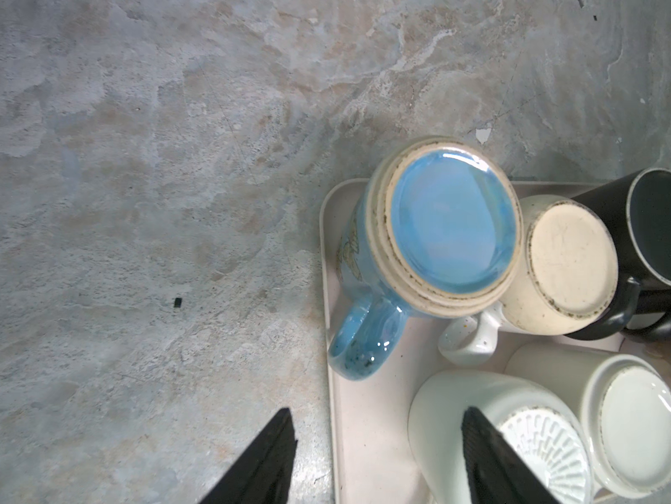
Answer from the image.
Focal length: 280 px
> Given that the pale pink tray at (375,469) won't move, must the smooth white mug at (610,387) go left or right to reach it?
left
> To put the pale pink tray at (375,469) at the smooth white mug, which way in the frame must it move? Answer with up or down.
up
